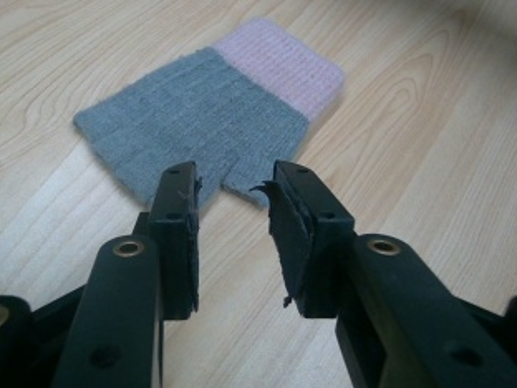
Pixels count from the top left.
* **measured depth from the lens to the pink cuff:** 23.0 cm
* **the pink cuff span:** 7.7 cm
